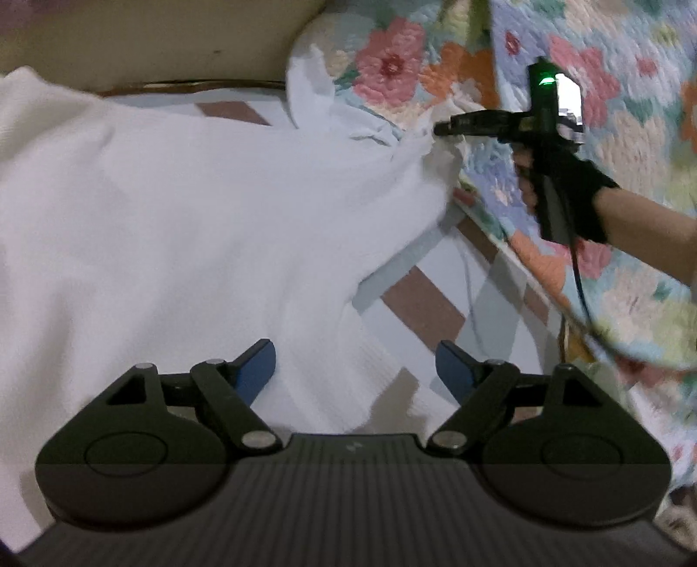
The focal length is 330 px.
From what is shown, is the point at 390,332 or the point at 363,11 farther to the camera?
the point at 363,11

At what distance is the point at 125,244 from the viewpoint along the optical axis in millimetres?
146

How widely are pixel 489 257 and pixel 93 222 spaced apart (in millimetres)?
401

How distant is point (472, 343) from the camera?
0.830 feet

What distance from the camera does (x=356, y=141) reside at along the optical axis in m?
0.38

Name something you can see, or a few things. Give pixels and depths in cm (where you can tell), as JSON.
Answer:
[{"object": "trailing cable", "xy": [579, 279]}, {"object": "floral quilt", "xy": [610, 109], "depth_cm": 38.1}, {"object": "white garment", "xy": [174, 227], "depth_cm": 17.3}, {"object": "striped sheet", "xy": [422, 305], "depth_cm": 24.9}]

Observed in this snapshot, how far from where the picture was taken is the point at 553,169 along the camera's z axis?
26.3cm

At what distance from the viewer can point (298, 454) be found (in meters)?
0.06

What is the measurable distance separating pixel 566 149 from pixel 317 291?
0.896ft

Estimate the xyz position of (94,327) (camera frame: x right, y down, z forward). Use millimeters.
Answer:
(-116, 24, 111)

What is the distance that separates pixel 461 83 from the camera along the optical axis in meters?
0.50

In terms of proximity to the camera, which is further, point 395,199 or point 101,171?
point 395,199

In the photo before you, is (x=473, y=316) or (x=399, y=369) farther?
(x=473, y=316)

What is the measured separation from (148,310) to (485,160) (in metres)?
0.54

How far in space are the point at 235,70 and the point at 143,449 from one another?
41.0 centimetres

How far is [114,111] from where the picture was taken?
0.668ft

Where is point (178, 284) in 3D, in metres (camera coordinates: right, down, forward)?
(-0.090, 0.005, 0.151)

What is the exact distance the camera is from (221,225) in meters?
0.20
